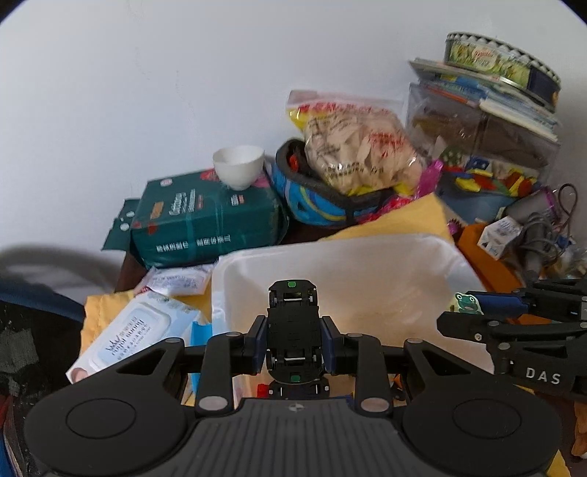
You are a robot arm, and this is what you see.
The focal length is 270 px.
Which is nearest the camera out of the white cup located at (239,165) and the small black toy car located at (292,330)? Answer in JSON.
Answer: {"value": "small black toy car"}
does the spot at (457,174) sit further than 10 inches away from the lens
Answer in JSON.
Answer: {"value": true}
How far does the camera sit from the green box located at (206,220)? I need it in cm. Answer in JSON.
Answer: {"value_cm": 41.1}
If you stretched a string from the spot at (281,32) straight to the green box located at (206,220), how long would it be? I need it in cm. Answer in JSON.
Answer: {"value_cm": 39.5}
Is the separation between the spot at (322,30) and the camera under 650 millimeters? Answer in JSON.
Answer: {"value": true}
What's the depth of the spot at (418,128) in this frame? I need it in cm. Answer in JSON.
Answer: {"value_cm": 52.1}
